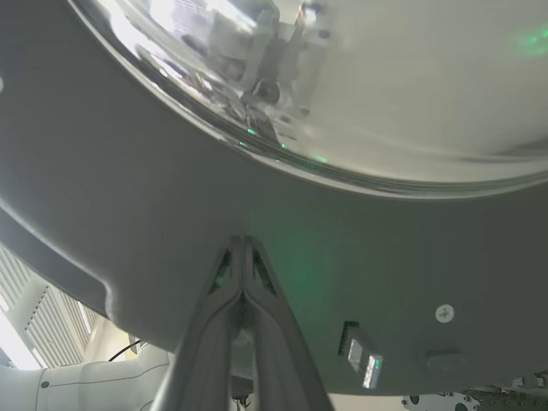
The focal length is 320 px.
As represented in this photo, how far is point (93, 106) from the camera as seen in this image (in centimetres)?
10.1

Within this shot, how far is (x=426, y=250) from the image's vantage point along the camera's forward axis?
0.136 metres

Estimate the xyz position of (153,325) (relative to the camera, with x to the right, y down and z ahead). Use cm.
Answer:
(-4.9, 4.9, 13.0)

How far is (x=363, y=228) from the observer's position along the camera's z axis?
128 millimetres

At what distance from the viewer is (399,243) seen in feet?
0.436

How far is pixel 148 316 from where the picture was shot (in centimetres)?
12.9

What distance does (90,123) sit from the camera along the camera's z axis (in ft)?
0.331

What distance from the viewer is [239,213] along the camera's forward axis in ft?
0.403

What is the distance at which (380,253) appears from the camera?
0.132m

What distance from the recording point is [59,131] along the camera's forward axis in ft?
0.327
